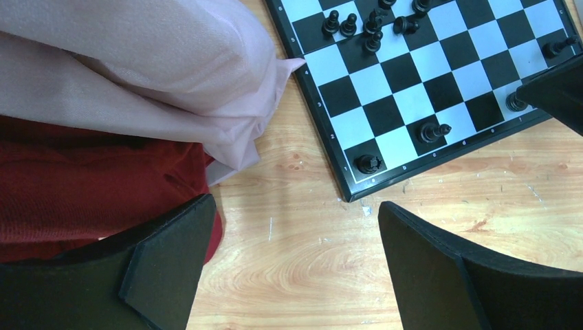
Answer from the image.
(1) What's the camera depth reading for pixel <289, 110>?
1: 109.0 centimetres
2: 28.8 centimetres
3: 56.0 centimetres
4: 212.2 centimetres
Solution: 2: 28.8 centimetres
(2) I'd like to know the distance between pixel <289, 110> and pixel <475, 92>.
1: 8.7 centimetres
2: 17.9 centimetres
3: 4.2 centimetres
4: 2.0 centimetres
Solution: 2: 17.9 centimetres
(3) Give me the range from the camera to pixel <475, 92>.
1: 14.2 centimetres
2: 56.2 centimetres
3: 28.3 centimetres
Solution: 3: 28.3 centimetres
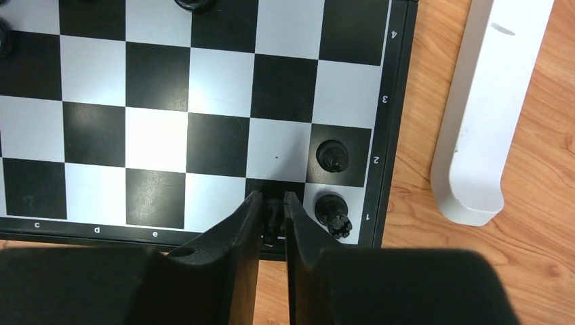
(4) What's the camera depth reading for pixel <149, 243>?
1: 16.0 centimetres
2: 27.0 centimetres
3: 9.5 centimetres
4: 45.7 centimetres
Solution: 1: 16.0 centimetres
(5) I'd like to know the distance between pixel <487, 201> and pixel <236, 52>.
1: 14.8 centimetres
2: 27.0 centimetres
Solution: 1: 14.8 centimetres
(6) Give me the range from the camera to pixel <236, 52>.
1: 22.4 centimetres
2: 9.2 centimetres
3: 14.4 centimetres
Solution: 3: 14.4 centimetres
